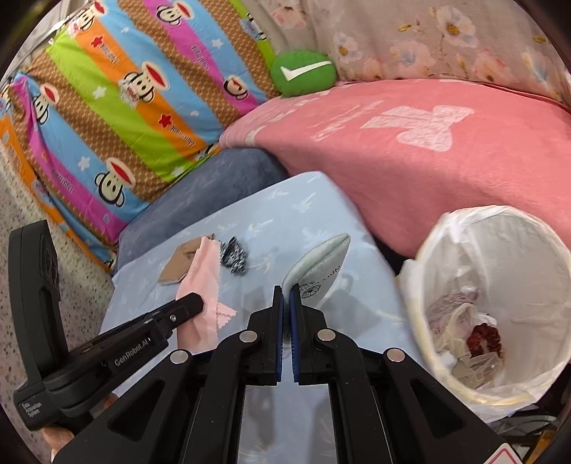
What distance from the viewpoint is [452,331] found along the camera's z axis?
0.833 ft

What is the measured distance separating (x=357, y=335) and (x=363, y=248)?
0.116m

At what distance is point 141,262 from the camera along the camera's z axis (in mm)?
532

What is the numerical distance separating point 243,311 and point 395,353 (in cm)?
23.8

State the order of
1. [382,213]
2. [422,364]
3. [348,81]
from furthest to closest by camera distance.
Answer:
[348,81] > [382,213] > [422,364]

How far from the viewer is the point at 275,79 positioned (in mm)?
984

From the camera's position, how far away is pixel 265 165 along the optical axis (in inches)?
29.79

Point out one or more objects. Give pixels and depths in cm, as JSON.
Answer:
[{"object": "small grey pouch", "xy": [318, 270], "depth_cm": 13.0}, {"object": "bin", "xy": [439, 228], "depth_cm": 21.5}]

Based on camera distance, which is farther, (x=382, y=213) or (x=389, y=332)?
(x=382, y=213)

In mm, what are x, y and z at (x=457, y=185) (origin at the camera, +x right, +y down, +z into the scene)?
(249, -80, 245)

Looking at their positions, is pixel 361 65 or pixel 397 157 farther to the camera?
pixel 361 65

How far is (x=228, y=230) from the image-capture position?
43.0 centimetres

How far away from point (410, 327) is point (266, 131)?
71.5 centimetres

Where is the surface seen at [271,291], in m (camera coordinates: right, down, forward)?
(-0.020, 0.067, 0.281)

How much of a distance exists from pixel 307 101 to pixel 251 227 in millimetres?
710

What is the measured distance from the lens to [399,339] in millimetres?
174

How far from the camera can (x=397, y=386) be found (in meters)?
0.050

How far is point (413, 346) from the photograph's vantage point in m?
0.163
